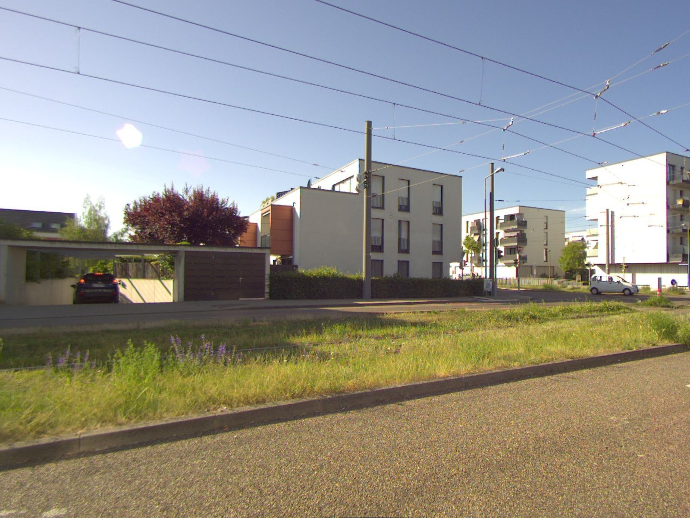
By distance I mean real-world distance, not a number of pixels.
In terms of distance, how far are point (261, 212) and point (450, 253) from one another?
1470 centimetres

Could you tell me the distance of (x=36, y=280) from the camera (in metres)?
23.4

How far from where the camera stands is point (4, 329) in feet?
33.7

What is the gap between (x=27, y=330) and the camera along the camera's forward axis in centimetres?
1022

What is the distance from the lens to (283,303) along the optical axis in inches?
772

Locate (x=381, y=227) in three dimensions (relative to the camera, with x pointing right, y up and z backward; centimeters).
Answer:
(260, 212, -3007)

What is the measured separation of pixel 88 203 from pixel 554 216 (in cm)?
7384

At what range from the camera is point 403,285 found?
26.1 metres

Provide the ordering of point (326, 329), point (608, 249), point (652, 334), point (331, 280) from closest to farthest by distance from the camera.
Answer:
point (652, 334) → point (326, 329) → point (331, 280) → point (608, 249)

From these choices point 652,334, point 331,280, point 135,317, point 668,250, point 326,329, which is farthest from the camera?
point 668,250

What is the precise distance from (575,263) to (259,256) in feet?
187

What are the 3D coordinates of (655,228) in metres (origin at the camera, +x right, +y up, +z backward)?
(39.10, 3.68, -50.91)

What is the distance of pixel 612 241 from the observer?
56.0 m

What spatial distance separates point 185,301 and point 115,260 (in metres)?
14.2

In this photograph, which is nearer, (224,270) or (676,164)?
(224,270)

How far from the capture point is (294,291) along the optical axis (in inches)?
900

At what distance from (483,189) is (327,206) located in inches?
459

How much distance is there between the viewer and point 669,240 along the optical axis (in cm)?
5124

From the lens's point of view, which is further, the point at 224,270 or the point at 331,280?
the point at 331,280

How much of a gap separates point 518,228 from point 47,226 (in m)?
72.2

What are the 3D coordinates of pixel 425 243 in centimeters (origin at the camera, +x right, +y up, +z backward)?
(610, 115, -3184)

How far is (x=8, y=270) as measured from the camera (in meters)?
18.6

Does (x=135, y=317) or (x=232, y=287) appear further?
(x=232, y=287)
